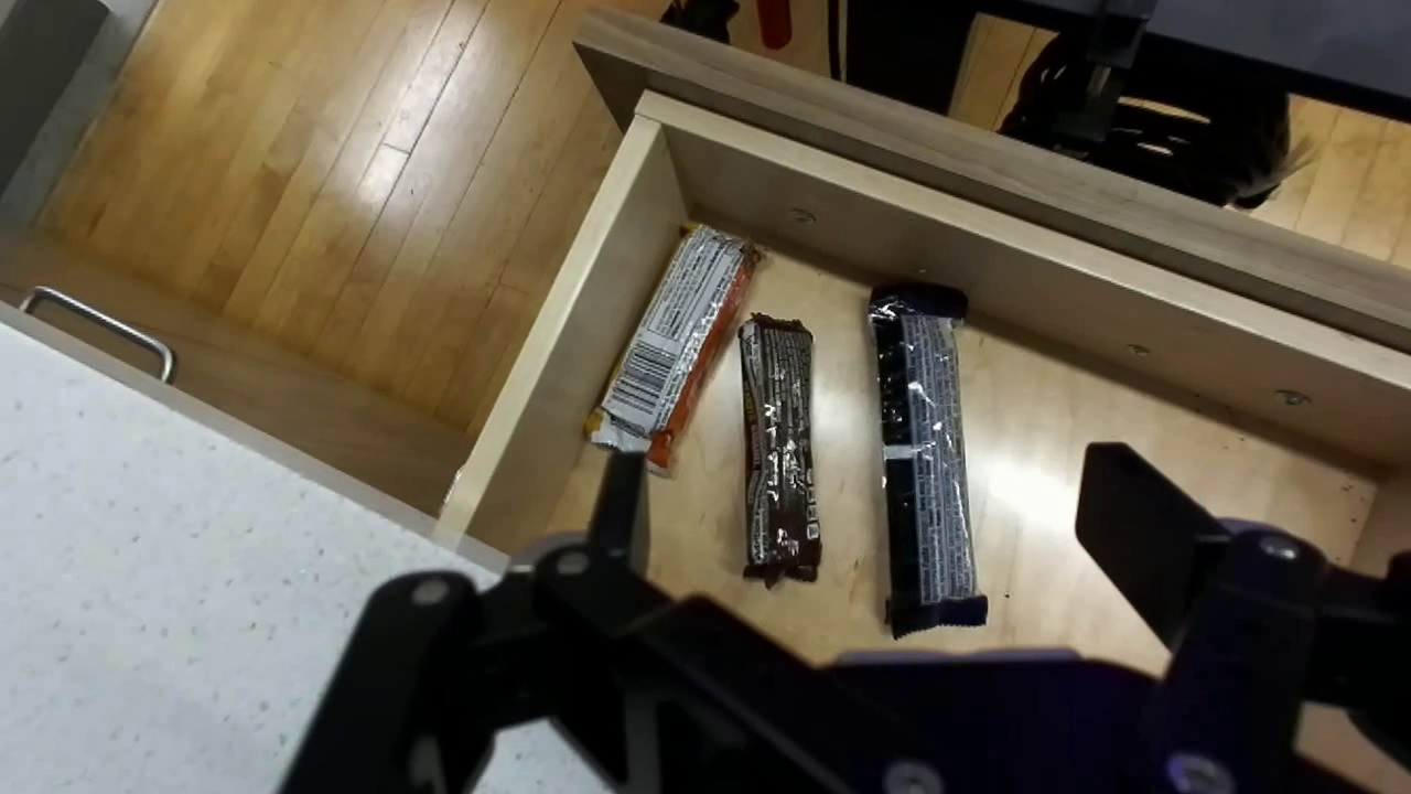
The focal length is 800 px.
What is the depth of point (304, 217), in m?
1.281
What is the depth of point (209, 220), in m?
1.304
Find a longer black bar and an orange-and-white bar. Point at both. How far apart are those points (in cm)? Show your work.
Longer black bar: pixel (930, 463), depth: about 36.7 cm
Orange-and-white bar: pixel (676, 342), depth: about 38.7 cm
Gap across the image: about 13.0 cm
Depth gap = 38.7 - 36.7 = 2.0 cm
Total distance = sqrt(gap across the image^2 + depth gap^2) = sqrt(13.0^2 + 2.0^2) = 13.2 cm
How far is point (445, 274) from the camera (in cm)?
122.6
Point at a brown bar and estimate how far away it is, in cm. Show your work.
Position in the image: (782, 453)
Opposite edges: (777, 318), (783, 577)
Size in pixels = sqrt((783 - 777)^2 + (577 - 318)^2) = 259 px
Real size: about 12.2 cm
Distance = focal length * real size / size in pixels = 800 * 12.2 / 259 = 37.7 cm
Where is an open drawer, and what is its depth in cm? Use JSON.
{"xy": [1058, 374], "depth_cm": 38.6}
